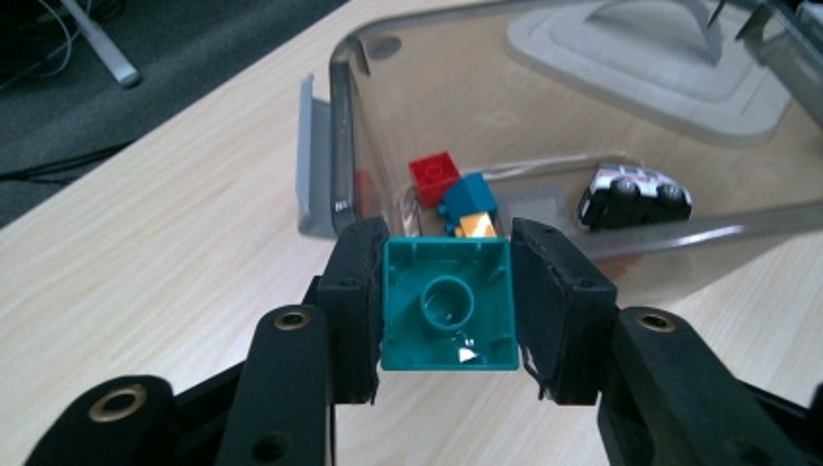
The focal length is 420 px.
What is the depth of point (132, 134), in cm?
129.8
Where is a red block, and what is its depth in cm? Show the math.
Location: (435, 173)
Edges: (417, 186), (457, 172)
Size in pixels = √((457 − 417)² + (186 − 172)²) = 42 px
Actual size ≈ 3.1 cm
Distance from the camera = focal length × actual size ÷ size in pixels = 420 × 3.1 ÷ 42 = 31.0 cm
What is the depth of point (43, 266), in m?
0.328
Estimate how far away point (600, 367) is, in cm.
7.6
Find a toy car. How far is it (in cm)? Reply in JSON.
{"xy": [633, 197], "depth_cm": 26.5}
